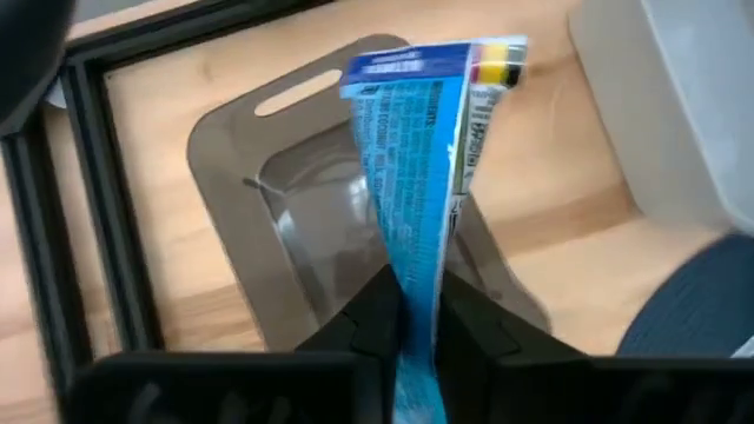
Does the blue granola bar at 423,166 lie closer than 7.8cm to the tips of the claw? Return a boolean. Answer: true
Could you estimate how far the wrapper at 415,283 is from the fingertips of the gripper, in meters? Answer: 0.026m
